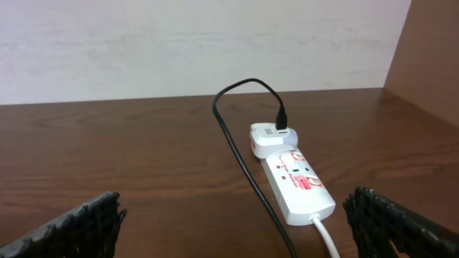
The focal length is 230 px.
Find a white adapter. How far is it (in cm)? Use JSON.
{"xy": [305, 200], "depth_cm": 28.3}
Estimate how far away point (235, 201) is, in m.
0.31
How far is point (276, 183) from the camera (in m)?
0.31
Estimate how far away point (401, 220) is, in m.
0.07
